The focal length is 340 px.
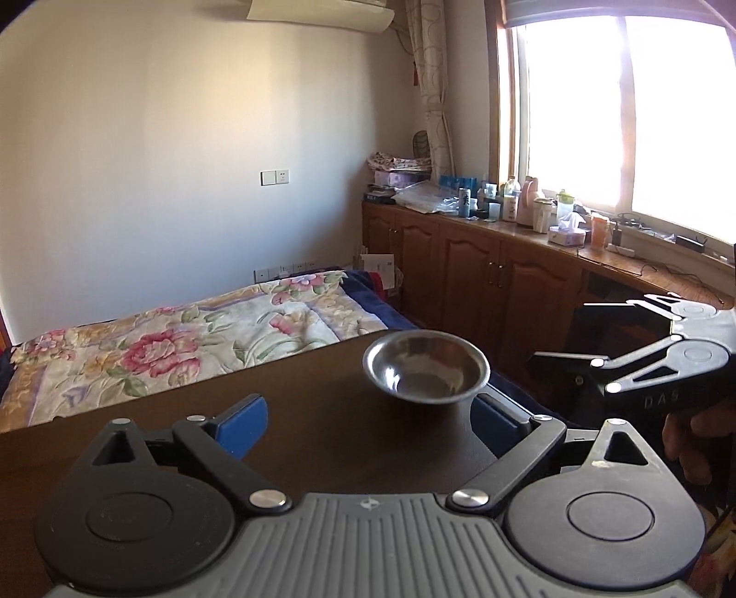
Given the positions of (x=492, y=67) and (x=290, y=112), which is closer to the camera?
(x=492, y=67)

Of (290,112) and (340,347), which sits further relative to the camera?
(290,112)

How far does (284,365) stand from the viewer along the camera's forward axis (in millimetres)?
411

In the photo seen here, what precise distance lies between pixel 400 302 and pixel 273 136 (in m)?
1.266

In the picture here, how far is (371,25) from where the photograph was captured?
5.196 feet

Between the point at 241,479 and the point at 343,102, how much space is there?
2285 millimetres

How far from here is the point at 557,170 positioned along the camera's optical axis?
1.480 meters

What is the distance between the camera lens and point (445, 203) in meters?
1.654

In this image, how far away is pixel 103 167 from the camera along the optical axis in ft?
4.242

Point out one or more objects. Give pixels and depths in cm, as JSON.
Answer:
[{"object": "small steel bowl", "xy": [426, 368], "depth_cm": 40.9}, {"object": "flowered quilt", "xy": [184, 341], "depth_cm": 98.7}, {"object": "dark wooden table", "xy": [295, 382], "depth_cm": 38.2}]

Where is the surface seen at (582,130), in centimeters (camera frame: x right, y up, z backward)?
(103.9, 94.1, -127.1)

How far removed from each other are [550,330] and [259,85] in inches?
77.57

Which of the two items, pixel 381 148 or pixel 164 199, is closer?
pixel 164 199

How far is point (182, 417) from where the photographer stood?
314mm

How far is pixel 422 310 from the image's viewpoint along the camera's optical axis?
1.915 metres

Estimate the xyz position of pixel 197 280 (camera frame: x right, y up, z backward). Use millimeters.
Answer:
(-1042, 236, -1855)

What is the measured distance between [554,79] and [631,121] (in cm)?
51.0

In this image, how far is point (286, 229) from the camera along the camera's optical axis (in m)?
2.025
